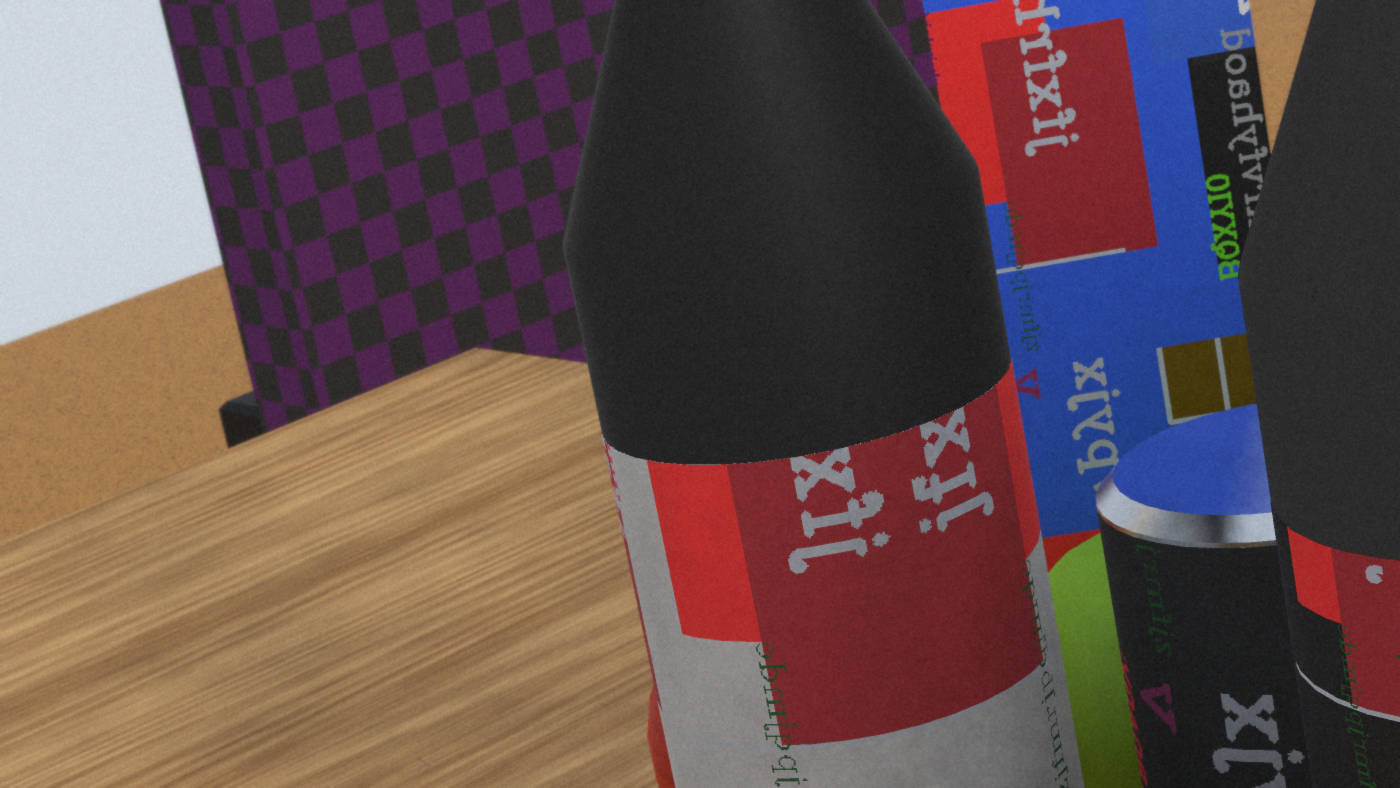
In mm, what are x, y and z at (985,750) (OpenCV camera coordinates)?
(51, 64, 574)

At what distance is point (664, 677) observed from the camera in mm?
587

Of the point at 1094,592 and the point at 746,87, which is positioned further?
the point at 1094,592

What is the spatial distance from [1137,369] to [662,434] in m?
0.210

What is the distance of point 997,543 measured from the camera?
57.1 cm

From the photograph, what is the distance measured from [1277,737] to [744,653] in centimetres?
11.0

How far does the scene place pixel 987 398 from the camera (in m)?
0.567

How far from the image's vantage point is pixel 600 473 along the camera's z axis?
1.067 m

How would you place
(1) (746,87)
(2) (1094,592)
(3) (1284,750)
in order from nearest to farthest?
(1) (746,87) → (3) (1284,750) → (2) (1094,592)

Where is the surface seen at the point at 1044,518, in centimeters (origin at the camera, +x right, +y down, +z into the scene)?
(8.1, 2.9, 75.3)

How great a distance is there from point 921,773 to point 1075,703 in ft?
0.432

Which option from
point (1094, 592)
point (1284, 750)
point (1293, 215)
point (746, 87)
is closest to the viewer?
point (1293, 215)

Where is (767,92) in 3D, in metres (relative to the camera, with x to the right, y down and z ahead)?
(0.011, -0.051, 0.545)

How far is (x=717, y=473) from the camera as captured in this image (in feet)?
1.827

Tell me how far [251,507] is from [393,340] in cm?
58.0

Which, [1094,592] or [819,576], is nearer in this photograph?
[819,576]

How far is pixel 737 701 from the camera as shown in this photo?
0.572m

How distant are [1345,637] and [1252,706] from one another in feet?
0.464

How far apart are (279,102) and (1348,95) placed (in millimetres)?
1216

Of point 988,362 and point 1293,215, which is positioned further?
point 988,362

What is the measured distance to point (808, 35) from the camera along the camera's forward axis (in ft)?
1.800

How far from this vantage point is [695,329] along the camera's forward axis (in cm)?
54.9

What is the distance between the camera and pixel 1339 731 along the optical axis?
0.476m
